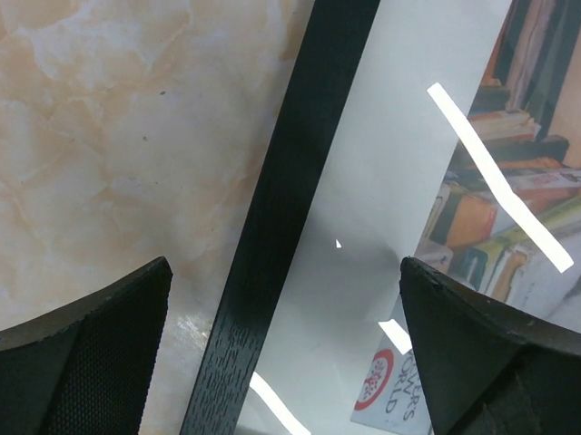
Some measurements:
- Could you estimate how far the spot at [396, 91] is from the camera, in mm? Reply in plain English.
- Approximately 149 millimeters.
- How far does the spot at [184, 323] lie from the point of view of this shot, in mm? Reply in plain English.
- It's roughly 165 millimeters from the lens.
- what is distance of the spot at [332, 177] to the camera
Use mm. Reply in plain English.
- Around 155 millimeters.
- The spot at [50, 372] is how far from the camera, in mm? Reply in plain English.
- Depth: 73 millimeters.
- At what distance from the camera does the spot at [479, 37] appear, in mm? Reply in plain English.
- Roughly 146 millimeters.
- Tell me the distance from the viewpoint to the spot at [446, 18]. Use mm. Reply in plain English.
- I'd say 145 millimeters.
